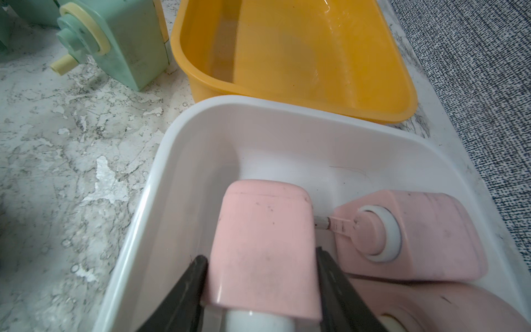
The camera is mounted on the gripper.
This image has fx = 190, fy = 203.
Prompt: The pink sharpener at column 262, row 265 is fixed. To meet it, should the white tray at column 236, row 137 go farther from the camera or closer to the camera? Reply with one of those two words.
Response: Closer

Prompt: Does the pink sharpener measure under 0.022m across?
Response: No

